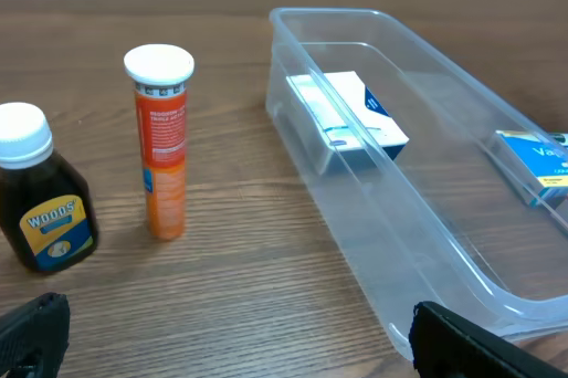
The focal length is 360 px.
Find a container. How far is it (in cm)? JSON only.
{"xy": [444, 241], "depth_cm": 17.1}
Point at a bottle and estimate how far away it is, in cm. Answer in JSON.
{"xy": [44, 214], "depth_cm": 19.9}
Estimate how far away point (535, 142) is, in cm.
24.9
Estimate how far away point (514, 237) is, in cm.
27.9
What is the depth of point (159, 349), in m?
0.21
